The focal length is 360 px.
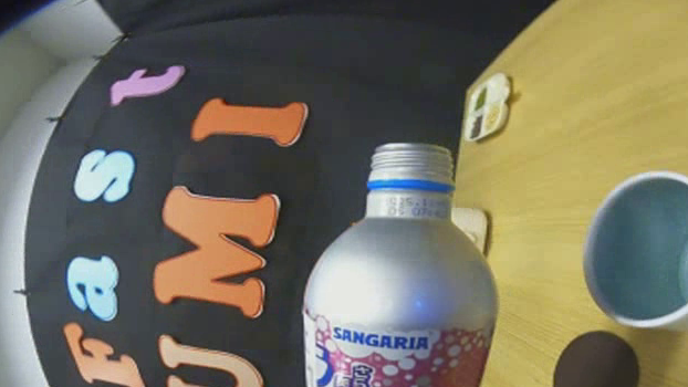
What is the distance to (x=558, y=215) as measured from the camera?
0.265 meters

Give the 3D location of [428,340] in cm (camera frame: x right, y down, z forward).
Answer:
(2.2, 4.4, 8.6)

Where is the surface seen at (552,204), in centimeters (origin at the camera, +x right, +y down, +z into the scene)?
(17.8, 0.1, 27.9)

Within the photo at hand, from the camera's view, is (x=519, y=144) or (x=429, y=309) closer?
(x=429, y=309)

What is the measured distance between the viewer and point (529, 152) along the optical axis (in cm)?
34.3

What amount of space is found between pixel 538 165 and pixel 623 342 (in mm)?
216

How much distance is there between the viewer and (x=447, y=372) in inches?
3.42

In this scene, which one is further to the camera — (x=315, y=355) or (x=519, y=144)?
(x=519, y=144)

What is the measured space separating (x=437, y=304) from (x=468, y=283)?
0.042ft

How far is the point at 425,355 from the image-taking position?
8.6cm

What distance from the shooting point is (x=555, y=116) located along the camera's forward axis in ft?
0.972

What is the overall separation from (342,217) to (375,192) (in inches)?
26.53

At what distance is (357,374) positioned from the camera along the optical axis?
8.9 centimetres

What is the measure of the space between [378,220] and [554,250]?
22.2cm

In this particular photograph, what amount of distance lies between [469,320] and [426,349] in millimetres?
16

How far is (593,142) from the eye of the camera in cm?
23.1

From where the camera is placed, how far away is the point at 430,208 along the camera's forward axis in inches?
4.23

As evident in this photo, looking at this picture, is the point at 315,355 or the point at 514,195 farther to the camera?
the point at 514,195

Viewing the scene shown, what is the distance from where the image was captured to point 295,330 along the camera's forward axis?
0.765 metres

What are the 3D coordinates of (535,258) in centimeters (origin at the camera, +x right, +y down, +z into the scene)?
(17.0, 5.8, 28.6)

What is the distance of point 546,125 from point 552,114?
0.015 meters
